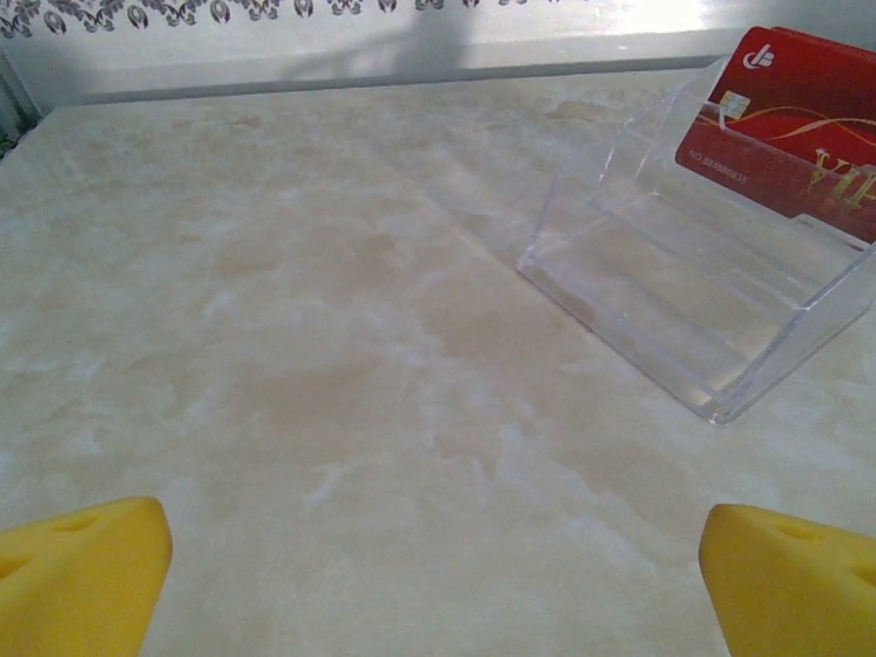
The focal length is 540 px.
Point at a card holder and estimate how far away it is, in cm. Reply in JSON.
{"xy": [716, 293], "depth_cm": 22.5}
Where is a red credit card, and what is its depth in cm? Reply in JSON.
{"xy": [795, 92], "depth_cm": 19.7}
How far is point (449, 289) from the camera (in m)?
0.235
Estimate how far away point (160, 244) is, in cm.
26.8
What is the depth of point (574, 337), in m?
0.213
